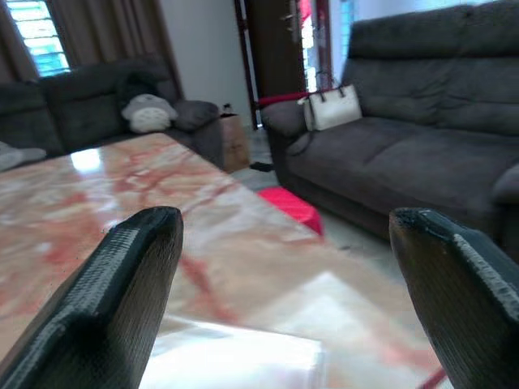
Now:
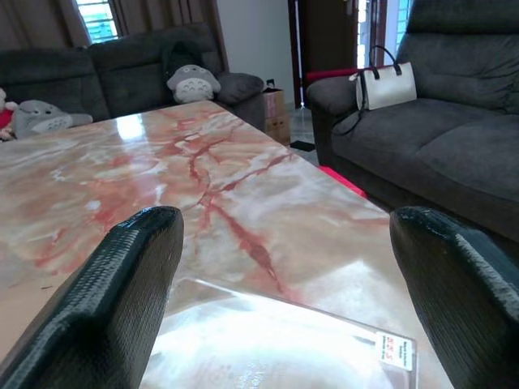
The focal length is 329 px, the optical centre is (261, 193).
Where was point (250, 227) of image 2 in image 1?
[193, 255]
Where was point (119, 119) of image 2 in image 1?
[71, 156]
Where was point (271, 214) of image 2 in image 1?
[212, 242]
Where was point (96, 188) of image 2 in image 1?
[46, 230]
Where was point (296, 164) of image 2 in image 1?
[238, 193]
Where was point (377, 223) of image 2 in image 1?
[306, 243]
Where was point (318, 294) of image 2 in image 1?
[248, 312]
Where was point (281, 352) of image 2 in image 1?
[213, 366]
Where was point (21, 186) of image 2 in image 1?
out of view
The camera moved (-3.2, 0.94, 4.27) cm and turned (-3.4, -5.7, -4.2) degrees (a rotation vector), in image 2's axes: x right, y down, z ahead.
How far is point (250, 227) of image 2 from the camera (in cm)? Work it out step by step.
In image 1: (193, 255)
Lens distortion: small
With the camera's turn undone = (193, 255) rotated by (3.4, 5.7, 4.2) degrees = (223, 230)
Disparity in x = 223 - 250 = -27 px
Pixels from centre = 223 - 261 = -38 px
Depth = (focal length * move right - pixels from centre * move ahead) / disparity = (329 * (-3.2) - (-38) * 4.27) / (-27) = (-1052.8 - (-162.26)) / (-27) = -890.54 / (-27) = 33.0 cm
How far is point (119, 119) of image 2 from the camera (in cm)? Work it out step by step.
In image 1: (71, 156)
Lens distortion: small
With the camera's turn undone = (71, 156) rotated by (3.4, 5.7, 4.2) degrees = (115, 126)
Disparity in y = 126 - 119 = 7 px, too small to triangulate
Depth: about 80.7 cm
